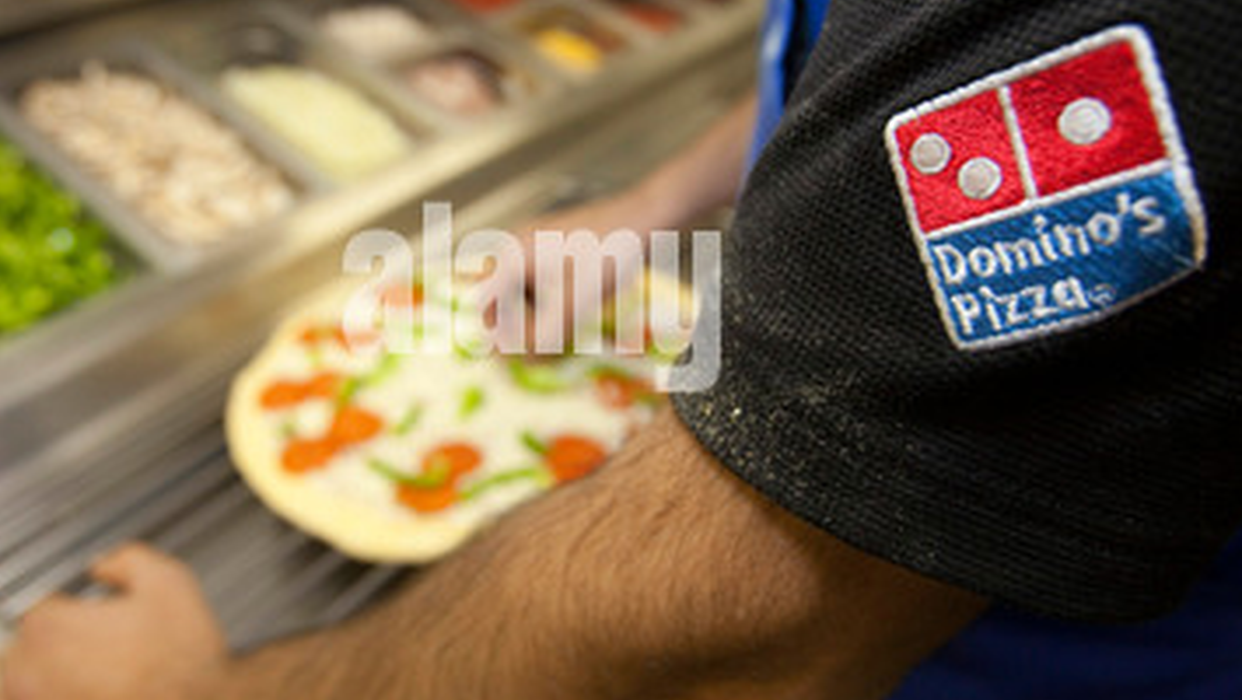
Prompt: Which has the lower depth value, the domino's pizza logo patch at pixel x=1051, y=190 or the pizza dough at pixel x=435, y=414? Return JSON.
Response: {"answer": "domino's pizza logo patch"}

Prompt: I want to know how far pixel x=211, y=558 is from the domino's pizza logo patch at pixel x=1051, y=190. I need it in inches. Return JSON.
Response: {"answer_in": 20.0}

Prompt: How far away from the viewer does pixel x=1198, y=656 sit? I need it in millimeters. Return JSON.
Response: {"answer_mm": 521}

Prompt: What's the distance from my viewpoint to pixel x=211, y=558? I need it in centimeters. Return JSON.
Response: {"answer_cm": 66.1}

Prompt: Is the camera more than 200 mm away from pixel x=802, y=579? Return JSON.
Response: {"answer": true}

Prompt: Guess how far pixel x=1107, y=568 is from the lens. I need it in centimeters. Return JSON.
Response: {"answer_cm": 31.5}

